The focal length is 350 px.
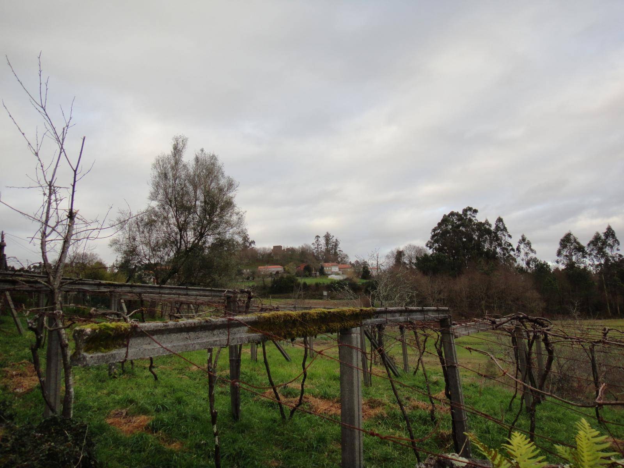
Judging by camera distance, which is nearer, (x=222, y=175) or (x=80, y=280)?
(x=80, y=280)

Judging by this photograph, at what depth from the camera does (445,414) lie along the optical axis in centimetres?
697

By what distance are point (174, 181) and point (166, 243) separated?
3634 millimetres

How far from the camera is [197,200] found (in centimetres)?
2047

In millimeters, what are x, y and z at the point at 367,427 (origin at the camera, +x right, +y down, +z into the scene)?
(970, 3381, 6051)

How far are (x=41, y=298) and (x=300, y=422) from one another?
8655 millimetres

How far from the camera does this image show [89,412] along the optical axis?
18.4 ft

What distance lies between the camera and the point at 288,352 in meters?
13.2

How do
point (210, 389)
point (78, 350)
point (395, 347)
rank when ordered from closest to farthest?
1. point (78, 350)
2. point (210, 389)
3. point (395, 347)

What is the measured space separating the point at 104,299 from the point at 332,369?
56.2 ft

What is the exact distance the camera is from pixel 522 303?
87.8ft

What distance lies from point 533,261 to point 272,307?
4327 centimetres

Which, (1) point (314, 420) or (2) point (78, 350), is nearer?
(2) point (78, 350)

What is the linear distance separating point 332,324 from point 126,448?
3516 millimetres

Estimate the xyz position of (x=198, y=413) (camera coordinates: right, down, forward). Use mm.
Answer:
(-1911, 3025, 5824)

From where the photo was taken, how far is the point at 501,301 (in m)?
27.7

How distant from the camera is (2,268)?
984cm

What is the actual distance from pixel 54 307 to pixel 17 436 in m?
1.24

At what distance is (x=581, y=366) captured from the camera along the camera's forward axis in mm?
11203

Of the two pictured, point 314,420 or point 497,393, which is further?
point 497,393

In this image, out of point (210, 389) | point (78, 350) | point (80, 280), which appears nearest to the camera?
point (78, 350)

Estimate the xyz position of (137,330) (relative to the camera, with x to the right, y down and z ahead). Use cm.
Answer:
(-112, 62, 222)

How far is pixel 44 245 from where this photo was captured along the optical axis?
372cm
